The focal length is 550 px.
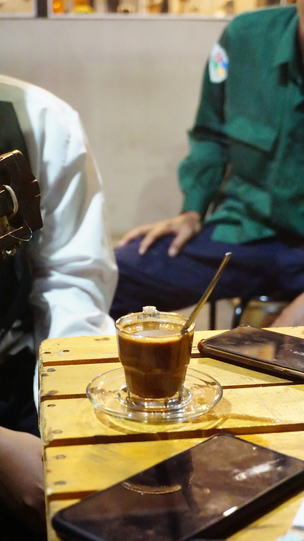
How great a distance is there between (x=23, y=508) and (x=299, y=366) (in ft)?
1.49

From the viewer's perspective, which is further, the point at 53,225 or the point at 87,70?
the point at 87,70

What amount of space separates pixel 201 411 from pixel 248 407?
0.19ft

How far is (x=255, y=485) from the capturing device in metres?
0.45

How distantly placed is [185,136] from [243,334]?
1.72 meters

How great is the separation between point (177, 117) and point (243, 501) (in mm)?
2139

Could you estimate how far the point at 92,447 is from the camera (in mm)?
535

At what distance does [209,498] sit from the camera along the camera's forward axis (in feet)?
1.41

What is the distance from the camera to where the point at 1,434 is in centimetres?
84

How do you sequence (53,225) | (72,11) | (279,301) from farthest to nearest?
(72,11) → (279,301) → (53,225)

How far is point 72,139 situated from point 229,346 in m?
0.51

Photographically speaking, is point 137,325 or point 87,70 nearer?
point 137,325

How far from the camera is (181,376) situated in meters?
0.63

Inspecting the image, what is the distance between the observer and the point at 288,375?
0.70 meters

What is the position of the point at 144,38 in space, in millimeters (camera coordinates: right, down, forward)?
(-31, -959, 2291)

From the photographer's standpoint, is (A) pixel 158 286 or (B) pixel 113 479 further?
(A) pixel 158 286

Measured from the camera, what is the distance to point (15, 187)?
693 millimetres

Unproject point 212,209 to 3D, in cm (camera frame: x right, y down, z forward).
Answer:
(23, -23, 206)

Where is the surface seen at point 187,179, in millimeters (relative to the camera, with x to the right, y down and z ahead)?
(132, -339, 2068)

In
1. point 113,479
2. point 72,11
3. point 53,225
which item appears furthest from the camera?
point 72,11

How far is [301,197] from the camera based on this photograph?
1846mm

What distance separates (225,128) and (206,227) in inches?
15.2

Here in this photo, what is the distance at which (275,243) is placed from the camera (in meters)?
1.86
